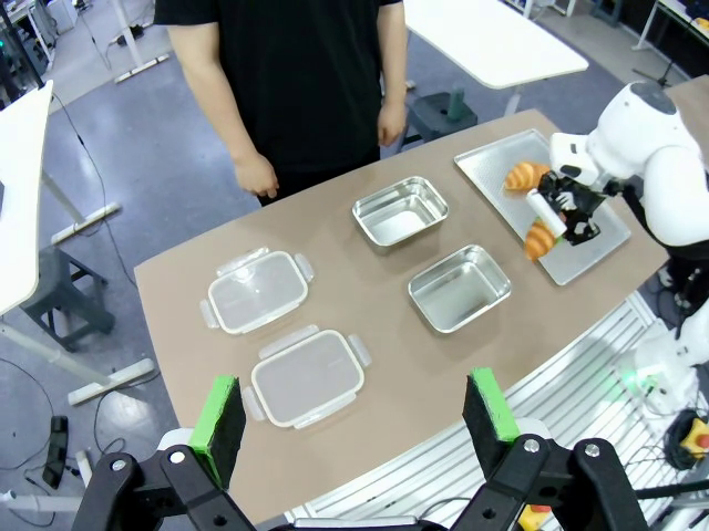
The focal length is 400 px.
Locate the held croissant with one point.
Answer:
(542, 238)

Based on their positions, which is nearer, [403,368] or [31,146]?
[403,368]

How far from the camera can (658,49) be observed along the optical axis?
314.0 cm

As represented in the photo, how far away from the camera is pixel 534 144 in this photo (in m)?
1.002

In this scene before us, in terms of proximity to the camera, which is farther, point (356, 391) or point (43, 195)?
point (43, 195)

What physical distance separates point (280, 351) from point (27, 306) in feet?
4.501

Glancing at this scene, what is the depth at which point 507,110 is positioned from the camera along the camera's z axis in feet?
4.808

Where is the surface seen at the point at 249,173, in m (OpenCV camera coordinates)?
(-0.228, -0.215, 0.843)

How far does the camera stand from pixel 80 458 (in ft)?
4.537

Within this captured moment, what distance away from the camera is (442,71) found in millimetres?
2549

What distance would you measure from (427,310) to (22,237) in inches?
43.73

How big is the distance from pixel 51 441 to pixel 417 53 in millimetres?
3335

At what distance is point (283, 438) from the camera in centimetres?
65.5

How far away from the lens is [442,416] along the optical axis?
2.207 feet

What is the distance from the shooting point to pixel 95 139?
2318 millimetres

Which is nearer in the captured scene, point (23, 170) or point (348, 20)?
point (348, 20)

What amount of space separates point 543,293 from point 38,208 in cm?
138.1

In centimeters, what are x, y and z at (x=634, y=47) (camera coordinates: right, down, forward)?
(305.9, -245.5, 312.0)
